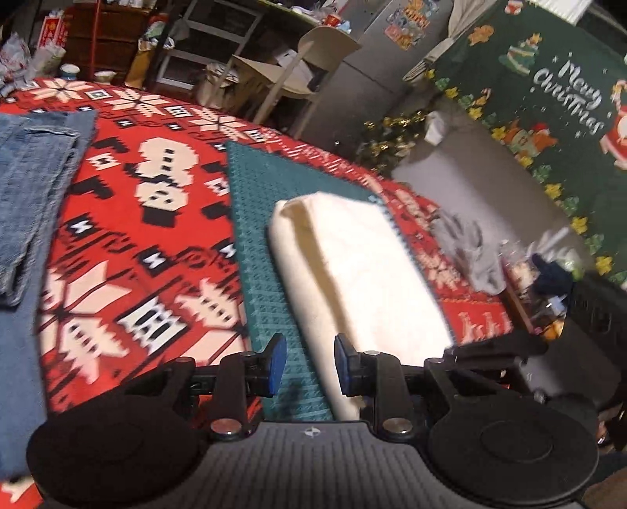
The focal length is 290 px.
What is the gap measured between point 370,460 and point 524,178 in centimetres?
142.3

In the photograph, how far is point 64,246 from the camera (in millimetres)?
150

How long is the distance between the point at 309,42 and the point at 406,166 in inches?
41.20

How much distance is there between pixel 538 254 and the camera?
88.1 centimetres

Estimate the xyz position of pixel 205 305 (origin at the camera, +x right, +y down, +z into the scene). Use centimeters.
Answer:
(-7.7, 2.3, 19.8)

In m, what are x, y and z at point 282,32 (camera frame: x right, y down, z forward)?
(-0.182, -1.437, 1.291)

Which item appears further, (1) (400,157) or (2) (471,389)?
(1) (400,157)

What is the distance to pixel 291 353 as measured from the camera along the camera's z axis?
0.701ft

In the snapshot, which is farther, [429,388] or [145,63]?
[145,63]

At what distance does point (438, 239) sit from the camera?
0.55 metres

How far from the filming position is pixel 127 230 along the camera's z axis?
19.1cm

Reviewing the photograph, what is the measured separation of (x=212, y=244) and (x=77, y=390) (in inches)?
6.31

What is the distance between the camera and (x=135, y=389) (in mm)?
68

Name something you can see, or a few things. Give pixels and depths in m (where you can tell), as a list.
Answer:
- red patterned tablecloth (137, 234): 0.196 m
- pale chair (306, 66)
- folded white cloth (364, 266)
- green cutting mat (255, 234): 0.271 m

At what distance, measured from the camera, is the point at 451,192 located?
1388 mm

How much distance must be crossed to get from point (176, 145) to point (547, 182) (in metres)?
1.26

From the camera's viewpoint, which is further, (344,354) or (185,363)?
(344,354)

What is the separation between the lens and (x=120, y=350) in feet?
0.47
